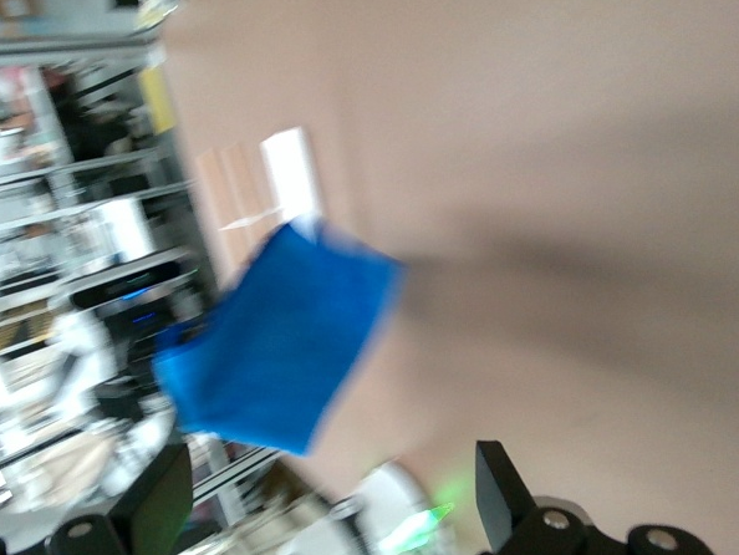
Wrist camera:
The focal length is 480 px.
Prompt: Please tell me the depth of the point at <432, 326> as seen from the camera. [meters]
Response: Depth: 0.646 m.

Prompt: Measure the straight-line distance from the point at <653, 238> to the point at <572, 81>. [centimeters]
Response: Somewhere around 14.6 cm.

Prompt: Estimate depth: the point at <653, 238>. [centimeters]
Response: That's 39.1 cm.

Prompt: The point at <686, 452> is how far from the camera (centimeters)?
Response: It's 42.3 cm away.

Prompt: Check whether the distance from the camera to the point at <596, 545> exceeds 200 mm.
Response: No

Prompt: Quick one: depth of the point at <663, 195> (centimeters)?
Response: It's roughly 37.4 cm from the lens.

